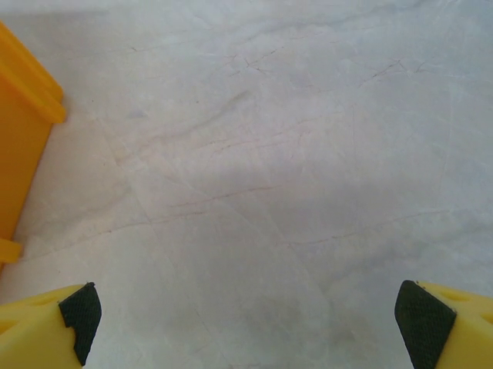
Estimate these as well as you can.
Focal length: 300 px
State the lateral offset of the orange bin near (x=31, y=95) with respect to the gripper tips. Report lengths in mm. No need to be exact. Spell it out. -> One hundred twenty-two millimetres left
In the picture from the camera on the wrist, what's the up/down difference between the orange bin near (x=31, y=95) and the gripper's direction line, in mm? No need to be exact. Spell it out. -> Forty-three millimetres up
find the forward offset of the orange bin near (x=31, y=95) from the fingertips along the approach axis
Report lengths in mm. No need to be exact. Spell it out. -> One hundred eight millimetres
